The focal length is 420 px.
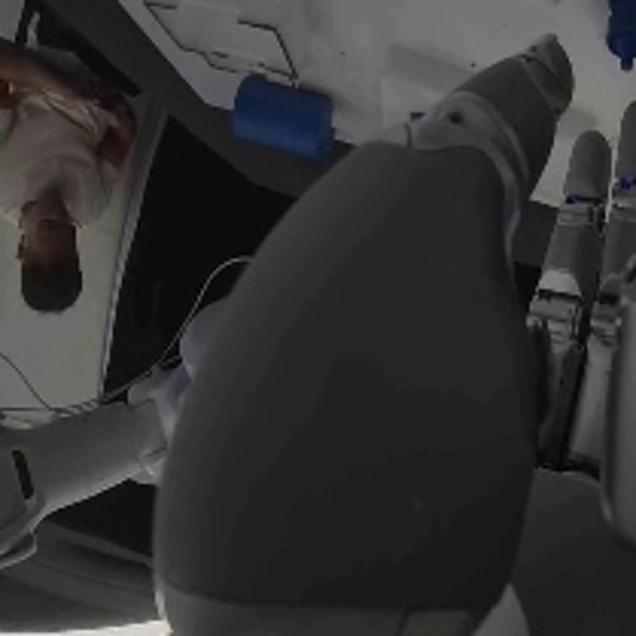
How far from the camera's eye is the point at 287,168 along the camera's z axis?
0.511 meters

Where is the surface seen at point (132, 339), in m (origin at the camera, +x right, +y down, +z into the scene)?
(-0.743, 0.086, 1.642)

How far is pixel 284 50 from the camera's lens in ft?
0.527

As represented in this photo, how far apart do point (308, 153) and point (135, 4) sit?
0.129 metres

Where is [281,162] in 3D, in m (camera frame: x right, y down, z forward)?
(-0.049, -0.146, 0.494)

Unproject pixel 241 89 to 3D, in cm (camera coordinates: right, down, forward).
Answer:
(-5.2, -10.8, 24.3)

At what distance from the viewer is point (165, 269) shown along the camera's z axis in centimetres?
160.6

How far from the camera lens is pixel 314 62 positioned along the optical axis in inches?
8.13

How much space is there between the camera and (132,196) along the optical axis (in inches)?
60.21

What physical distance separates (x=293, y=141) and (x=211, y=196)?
131.8cm

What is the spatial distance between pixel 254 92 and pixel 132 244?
5.072ft

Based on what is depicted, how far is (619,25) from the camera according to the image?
8.0cm

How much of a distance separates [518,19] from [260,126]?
0.546 feet

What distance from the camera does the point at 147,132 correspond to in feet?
4.867

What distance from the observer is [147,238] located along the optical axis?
5.257 feet

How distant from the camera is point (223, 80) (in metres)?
0.280

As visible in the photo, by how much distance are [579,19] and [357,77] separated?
12.5cm
